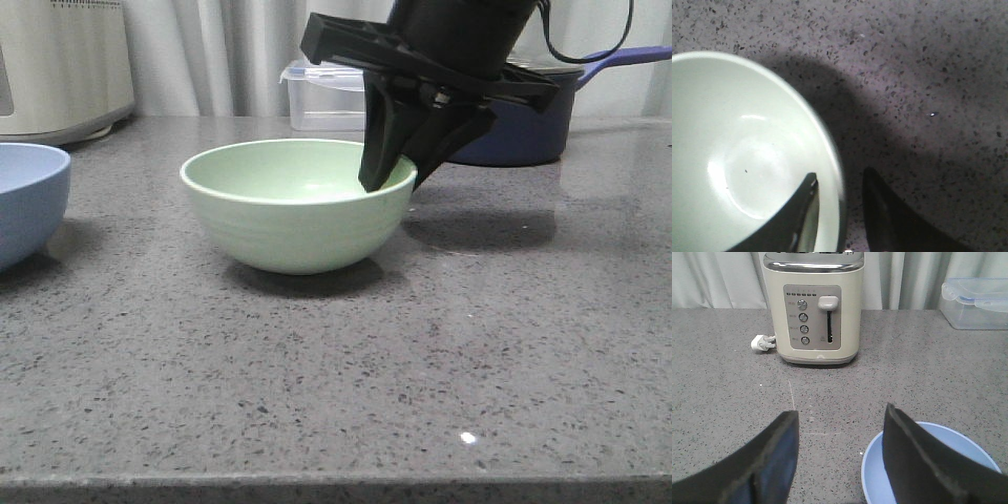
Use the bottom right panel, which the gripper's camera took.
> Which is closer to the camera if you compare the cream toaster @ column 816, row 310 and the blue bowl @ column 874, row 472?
The blue bowl.
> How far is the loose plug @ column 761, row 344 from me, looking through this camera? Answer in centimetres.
49.0 centimeters.
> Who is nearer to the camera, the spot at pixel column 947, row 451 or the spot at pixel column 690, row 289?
The spot at pixel column 947, row 451.
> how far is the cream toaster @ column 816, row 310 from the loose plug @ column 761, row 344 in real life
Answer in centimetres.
15.8 centimeters.
